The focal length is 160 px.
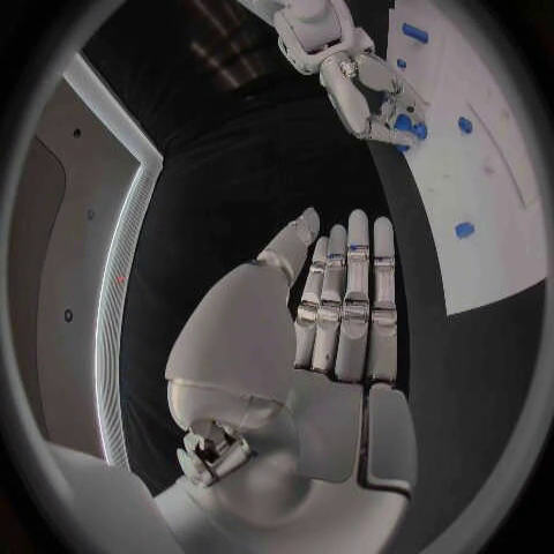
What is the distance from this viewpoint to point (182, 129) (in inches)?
41.94

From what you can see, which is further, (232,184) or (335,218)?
(232,184)

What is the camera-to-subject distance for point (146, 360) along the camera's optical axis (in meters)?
0.647

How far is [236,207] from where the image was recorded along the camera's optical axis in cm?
76.4

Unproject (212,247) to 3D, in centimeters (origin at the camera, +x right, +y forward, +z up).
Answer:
(-32.6, 73.8, 12.4)

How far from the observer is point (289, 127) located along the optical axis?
32.38 inches

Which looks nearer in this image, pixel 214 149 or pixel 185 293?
pixel 185 293

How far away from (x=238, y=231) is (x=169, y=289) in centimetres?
46.5

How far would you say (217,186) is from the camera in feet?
2.782

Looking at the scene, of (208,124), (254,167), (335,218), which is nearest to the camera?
(335,218)

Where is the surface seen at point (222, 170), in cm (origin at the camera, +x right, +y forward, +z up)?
(-35.9, 87.8, 55.2)

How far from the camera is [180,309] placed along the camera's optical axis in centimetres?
69.5

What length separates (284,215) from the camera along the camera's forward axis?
67.3 cm

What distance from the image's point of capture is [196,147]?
3.491 feet

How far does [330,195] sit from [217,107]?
1.207m

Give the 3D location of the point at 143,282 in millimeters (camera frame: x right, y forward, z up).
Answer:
(-867, 795, -17)

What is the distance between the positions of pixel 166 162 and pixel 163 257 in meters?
0.994

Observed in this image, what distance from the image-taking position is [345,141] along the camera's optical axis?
2.271ft

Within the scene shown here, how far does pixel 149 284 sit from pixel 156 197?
673 millimetres

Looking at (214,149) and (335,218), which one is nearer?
(335,218)

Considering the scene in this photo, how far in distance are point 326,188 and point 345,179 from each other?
0.343ft

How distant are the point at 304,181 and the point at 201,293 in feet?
2.102

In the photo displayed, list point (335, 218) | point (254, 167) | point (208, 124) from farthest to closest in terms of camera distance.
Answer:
point (208, 124)
point (254, 167)
point (335, 218)
